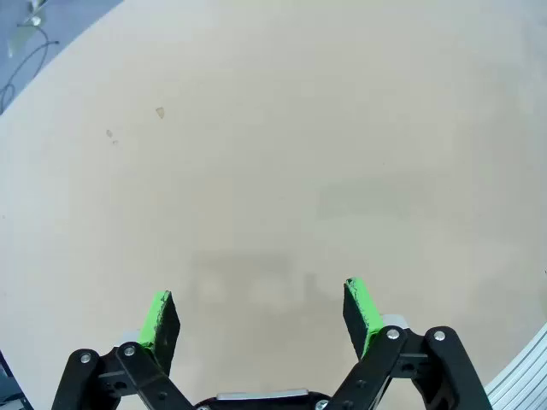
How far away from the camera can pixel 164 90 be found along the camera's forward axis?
0.887ft

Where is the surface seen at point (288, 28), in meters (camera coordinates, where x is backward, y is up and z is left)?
(-0.266, 0.190, -0.009)

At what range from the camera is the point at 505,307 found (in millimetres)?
226

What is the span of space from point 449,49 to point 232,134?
0.24 meters

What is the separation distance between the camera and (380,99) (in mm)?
254

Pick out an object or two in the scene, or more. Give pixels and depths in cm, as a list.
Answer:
- bench [273,154]: 25.5 cm

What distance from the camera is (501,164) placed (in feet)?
0.79

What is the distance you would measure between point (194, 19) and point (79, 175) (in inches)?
8.09

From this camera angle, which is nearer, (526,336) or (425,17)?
(526,336)

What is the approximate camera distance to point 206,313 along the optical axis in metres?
0.24

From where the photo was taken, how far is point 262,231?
0.25 m

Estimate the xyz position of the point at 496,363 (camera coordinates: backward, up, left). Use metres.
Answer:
(-0.220, -0.136, -0.205)

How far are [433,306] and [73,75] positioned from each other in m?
0.45

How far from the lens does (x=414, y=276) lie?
0.24m

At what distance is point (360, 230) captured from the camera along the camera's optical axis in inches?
9.61

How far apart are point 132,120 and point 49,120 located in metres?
0.13

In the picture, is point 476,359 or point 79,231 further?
point 79,231
